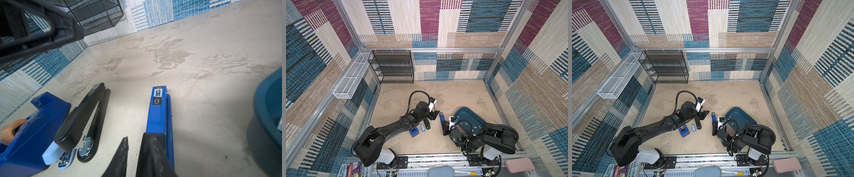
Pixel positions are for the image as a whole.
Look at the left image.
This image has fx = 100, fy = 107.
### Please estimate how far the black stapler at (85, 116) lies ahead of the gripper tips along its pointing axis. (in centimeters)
7.4

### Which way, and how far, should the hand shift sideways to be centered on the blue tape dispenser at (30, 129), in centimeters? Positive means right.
-19.7

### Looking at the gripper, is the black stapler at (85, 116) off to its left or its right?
left

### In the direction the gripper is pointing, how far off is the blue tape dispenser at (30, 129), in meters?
0.069

